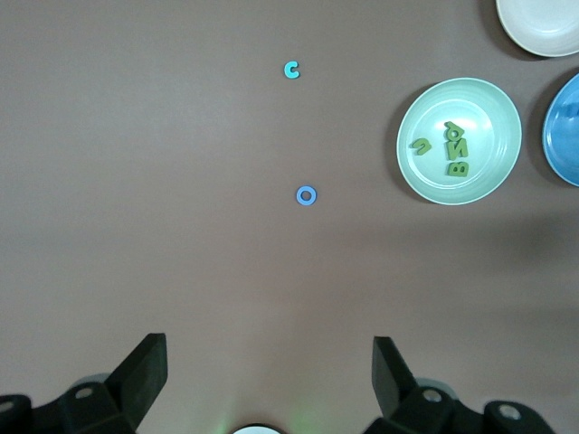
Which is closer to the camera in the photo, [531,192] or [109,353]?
[531,192]

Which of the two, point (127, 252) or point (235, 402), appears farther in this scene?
point (235, 402)

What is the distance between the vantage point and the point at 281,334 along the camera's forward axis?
2.165ft

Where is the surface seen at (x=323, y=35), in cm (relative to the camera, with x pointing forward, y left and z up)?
(54.3, -4.8, 28.9)

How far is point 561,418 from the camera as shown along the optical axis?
696 mm

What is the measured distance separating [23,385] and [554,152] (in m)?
1.064

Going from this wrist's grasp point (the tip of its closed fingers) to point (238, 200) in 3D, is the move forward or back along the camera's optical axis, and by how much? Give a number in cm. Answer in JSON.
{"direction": "forward", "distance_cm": 44.0}

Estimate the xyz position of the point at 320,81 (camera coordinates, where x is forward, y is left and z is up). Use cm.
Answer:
(55.9, -4.5, 22.3)

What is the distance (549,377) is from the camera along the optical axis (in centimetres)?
67.6

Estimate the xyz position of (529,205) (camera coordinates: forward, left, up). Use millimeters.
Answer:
(602, -411, 26)

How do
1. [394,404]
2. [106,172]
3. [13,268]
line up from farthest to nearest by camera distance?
[13,268] > [106,172] > [394,404]

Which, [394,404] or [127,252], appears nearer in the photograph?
[394,404]

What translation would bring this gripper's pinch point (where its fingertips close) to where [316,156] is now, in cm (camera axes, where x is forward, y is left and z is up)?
(42.2, -5.0, 16.9)

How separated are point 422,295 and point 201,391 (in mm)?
466

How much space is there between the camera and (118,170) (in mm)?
594

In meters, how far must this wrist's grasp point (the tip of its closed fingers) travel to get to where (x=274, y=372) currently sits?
0.564

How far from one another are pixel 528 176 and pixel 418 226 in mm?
201

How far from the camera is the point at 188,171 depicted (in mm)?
593

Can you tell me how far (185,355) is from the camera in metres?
0.672

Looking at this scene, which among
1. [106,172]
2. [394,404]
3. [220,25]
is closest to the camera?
[394,404]

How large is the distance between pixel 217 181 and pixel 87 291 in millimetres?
325

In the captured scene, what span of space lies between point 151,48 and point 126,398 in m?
0.571

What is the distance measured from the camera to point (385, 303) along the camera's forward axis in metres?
0.644

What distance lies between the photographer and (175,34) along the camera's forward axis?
0.545m

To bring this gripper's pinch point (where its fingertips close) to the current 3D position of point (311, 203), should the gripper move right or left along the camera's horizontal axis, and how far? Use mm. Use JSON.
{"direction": "right", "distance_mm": 43}

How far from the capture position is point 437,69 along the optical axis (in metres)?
0.553

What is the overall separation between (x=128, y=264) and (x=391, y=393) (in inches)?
23.97
